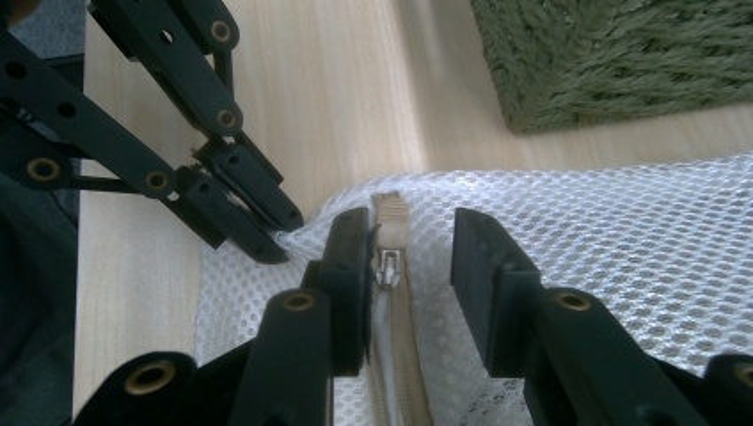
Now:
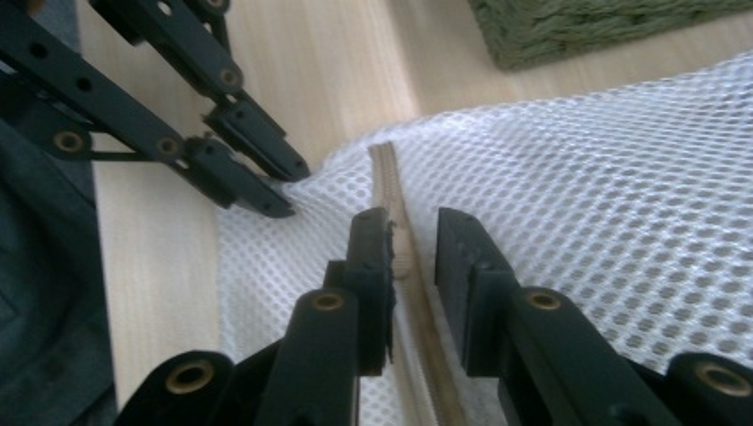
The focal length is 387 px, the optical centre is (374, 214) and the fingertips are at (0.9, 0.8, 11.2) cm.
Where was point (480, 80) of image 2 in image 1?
[491, 139]
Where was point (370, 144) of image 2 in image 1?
[374, 192]
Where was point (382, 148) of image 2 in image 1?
[387, 196]
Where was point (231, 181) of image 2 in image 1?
[223, 222]
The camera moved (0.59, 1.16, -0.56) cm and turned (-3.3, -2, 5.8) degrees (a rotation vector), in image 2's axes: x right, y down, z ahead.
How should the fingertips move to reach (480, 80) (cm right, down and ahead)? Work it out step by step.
In image 1: (491, 139)
Lens distortion: small
Without the rotation = (491, 139) rotated by (3.3, 2, -5.8) degrees = (498, 102)
Shift in y = 102 − 80 = 22 px
Pixels from centre = 102 − 214 = -112 px
Depth = (focal length × move down − pixels from centre × move ahead) / shift = (387 × 1.16 − (-112) × (-0.56)) / 22 = (448.92 − 62.72) / 22 = 386.2 / 22 = 17.6 cm
Right of the camera = (x − centre x) × depth / focal length = (480 − 374) × 17.6 / 387 = 4.8 cm
Down from the camera = (y − centre y) × depth / focal length = (80 − 214) × 17.6 / 387 = -6.1 cm
Offset = (right, down, depth) − fingertips = (4.8, -6.1, 17.6) − (0.9, 0.8, 11.2) = (3.9, -6.9, 6.4) cm
Is that point where the fingertips would close? no
